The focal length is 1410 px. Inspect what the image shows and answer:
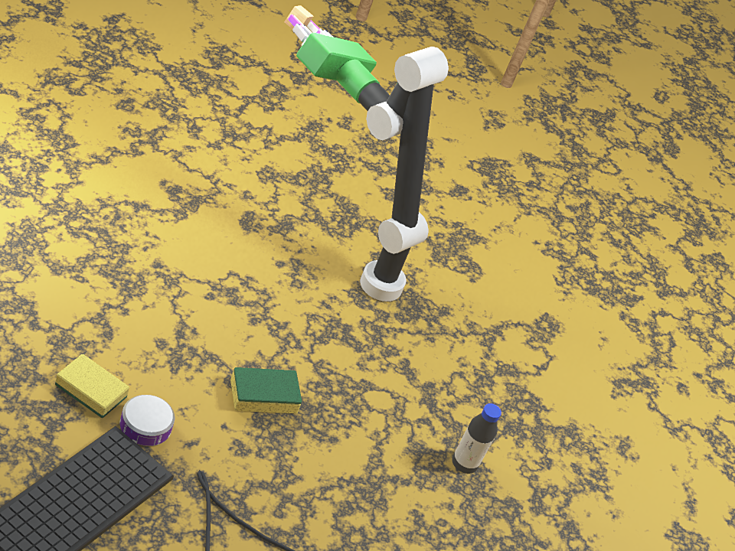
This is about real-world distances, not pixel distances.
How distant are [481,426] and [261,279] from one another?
0.53 m

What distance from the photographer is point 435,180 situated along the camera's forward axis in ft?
9.77

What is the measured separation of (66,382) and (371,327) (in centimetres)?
59.9

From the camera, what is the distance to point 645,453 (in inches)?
101.41

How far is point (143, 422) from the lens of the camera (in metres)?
2.25

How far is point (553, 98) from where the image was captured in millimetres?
3332

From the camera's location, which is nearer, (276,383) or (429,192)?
(276,383)

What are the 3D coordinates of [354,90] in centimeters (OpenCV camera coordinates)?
(-2.4, -33.0, 251.2)

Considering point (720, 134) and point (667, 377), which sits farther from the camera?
point (720, 134)

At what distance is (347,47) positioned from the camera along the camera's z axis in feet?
8.39

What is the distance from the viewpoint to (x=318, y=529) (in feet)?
7.37

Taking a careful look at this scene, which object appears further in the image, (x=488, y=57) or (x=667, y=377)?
(x=488, y=57)

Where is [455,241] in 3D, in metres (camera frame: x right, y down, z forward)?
(0.180, -0.069, 2.854)

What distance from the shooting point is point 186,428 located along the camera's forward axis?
7.594 feet

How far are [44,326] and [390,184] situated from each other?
849 millimetres

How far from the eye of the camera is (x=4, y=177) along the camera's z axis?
2615 mm

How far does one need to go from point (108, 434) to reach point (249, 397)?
250mm
